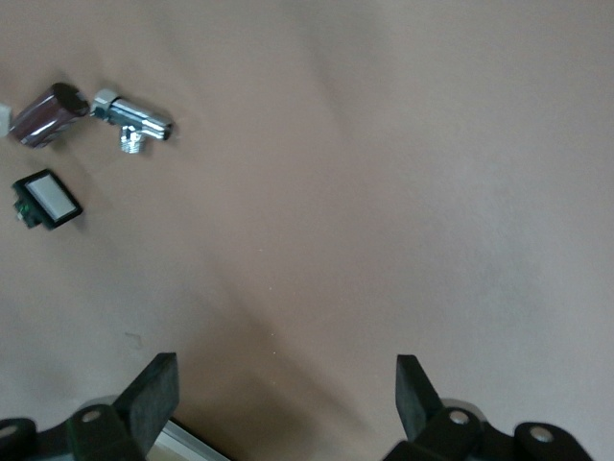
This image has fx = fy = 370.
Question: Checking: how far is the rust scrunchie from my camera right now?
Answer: I don't see any rust scrunchie in this image.

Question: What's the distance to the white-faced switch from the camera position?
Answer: The image puts the white-faced switch at a depth of 335 millimetres.

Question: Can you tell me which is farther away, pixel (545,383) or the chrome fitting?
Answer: Depth comparison of pixel (545,383) and the chrome fitting: the farther is pixel (545,383).

